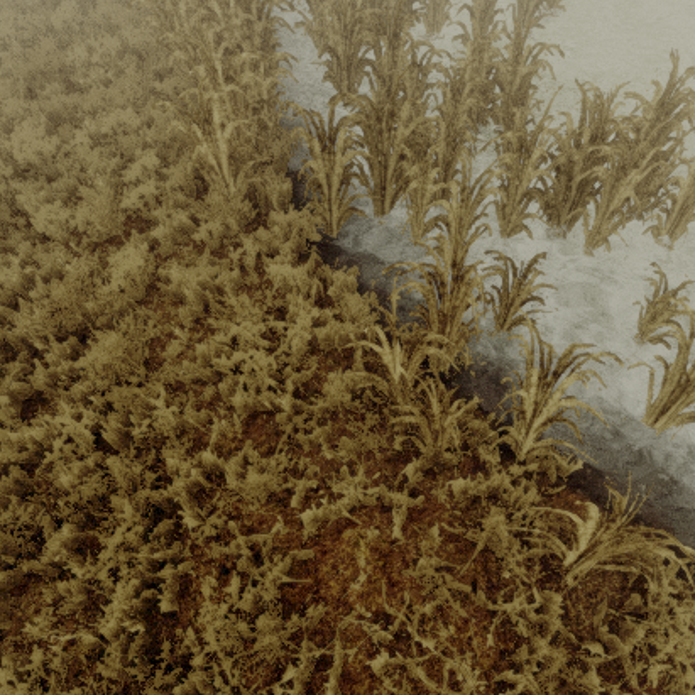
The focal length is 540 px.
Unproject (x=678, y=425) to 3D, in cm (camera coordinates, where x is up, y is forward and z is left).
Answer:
(-68, 477, -299)

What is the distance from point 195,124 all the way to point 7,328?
3.20 meters

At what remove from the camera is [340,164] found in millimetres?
5672

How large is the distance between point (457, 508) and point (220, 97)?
5.37 metres

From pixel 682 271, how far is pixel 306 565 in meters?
5.33

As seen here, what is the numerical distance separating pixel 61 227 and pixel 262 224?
2.54 metres

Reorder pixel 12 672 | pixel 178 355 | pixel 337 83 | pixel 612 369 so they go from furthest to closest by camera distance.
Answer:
pixel 337 83 → pixel 178 355 → pixel 612 369 → pixel 12 672

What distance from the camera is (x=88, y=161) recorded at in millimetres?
7430

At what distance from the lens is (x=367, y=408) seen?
541 cm

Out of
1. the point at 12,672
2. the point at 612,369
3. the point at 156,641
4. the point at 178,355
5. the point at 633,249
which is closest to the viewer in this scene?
the point at 12,672

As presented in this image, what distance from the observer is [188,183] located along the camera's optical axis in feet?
23.4

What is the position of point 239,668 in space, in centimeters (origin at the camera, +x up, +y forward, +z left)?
(-231, 423, 77)

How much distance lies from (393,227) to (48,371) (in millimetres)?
4168

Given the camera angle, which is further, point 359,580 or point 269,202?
point 269,202

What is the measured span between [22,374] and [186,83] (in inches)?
187

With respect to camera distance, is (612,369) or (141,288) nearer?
(612,369)

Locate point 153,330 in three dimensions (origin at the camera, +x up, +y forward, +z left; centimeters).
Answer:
(20, 561, 195)

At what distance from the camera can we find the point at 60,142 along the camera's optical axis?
7599 millimetres

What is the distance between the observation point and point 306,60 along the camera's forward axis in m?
9.04

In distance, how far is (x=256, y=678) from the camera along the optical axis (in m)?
4.39

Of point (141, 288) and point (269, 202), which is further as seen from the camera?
point (269, 202)

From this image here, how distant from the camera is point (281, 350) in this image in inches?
210

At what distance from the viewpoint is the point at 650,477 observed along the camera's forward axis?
4815 millimetres
